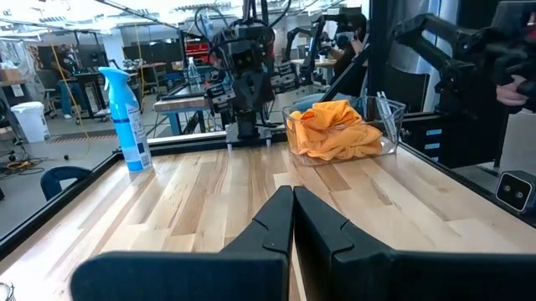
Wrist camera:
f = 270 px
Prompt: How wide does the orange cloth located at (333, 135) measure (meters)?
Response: It measures about 0.169 m.

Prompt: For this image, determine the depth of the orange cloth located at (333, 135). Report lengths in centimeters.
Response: Somewhere near 58.5 cm.

